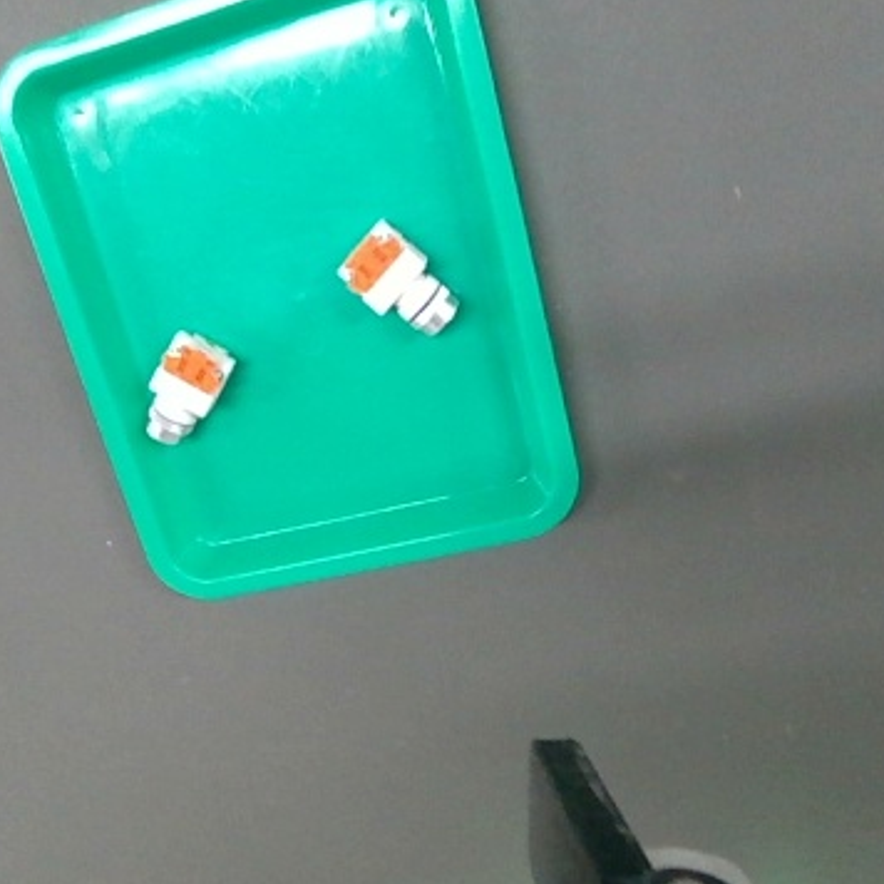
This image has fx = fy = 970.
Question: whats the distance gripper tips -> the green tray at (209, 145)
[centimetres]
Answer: 44.0 centimeters

